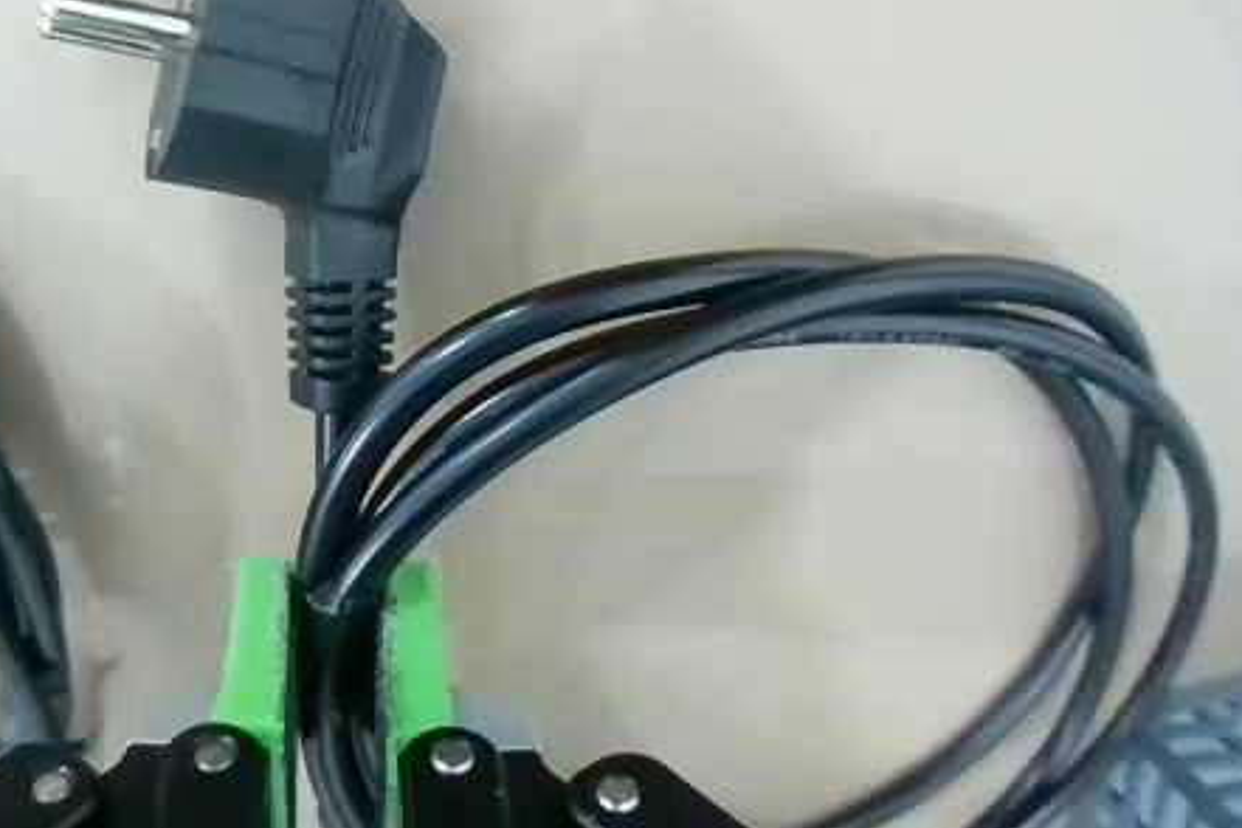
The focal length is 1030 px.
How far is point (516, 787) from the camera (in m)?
0.100
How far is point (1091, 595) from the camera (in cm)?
17.9
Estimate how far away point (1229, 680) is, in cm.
19.0
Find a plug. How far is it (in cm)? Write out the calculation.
Position in the image: (299, 77)
Endpoints: (224, 192), (438, 45)
Size in the image = sqrt((438 - 224)^2 + (192 - 45)^2) = 260 px
Real size: about 3.3 cm
Distance = focal length * real size / size in the image = 1030 * 3.3 / 260 = 13.1 cm
